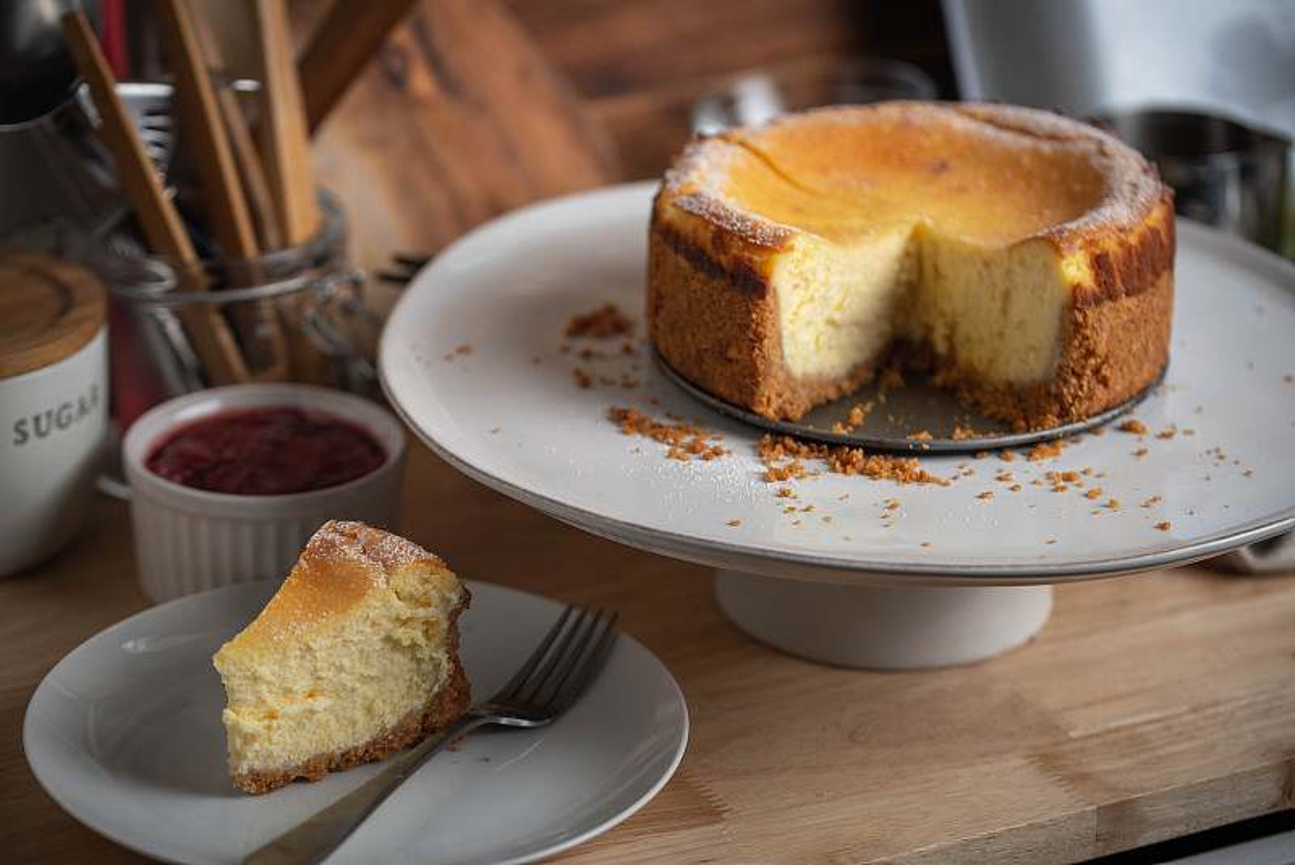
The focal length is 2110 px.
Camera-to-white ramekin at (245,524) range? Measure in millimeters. 670
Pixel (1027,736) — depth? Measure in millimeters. 643
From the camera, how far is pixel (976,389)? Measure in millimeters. 692
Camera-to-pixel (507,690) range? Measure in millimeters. 621
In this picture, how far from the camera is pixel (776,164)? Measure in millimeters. 725
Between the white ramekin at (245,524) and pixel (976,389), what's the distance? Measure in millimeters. 241
